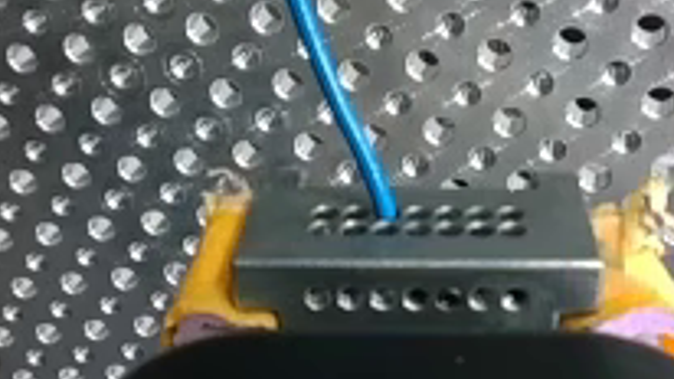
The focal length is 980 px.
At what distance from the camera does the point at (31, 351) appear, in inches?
14.5 in
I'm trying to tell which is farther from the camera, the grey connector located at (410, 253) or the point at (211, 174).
the point at (211, 174)
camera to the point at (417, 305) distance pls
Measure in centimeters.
11.6 cm
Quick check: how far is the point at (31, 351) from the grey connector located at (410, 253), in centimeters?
28.6 cm
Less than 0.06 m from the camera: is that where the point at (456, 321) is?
nope
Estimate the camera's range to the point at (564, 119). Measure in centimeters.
26.1 cm
